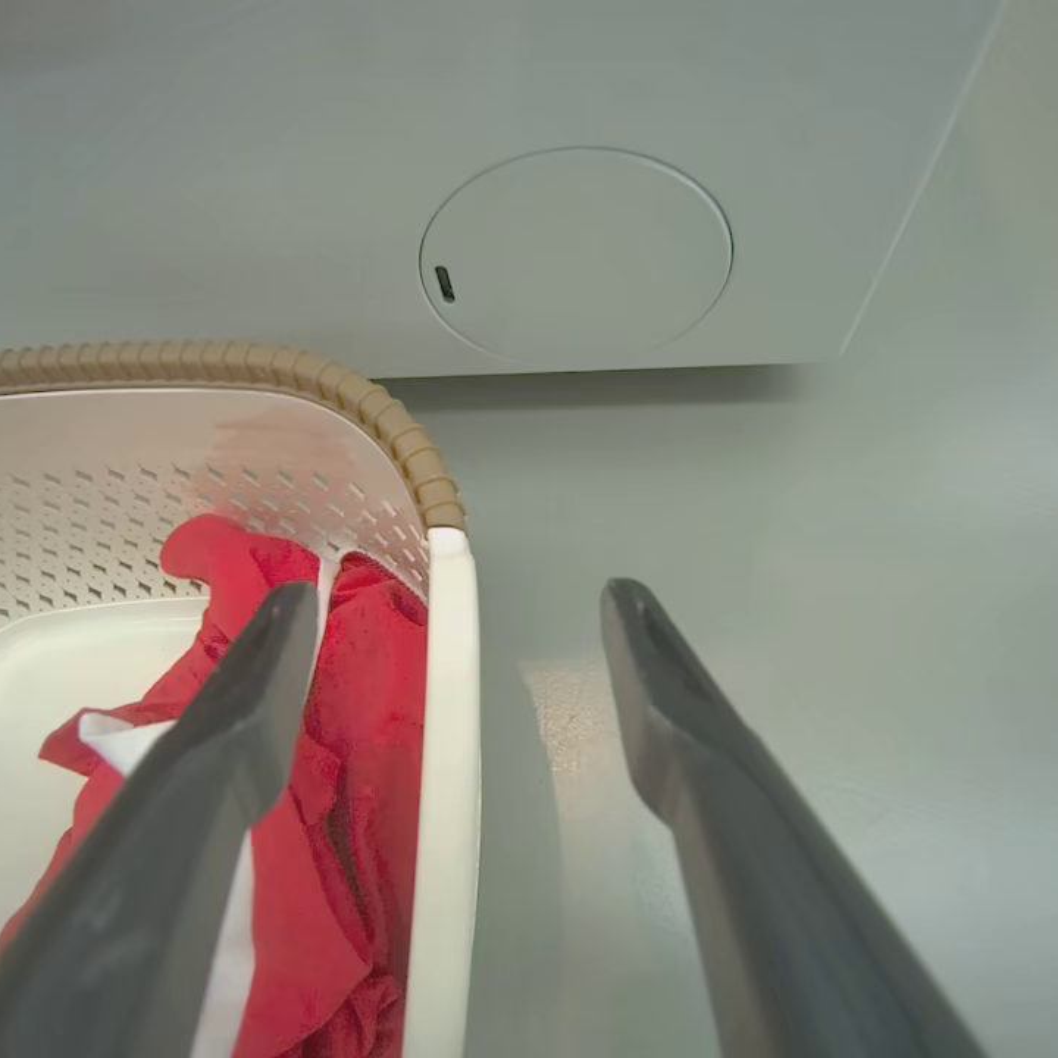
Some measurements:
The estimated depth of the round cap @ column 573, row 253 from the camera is ten inches.
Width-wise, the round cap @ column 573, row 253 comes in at four inches.
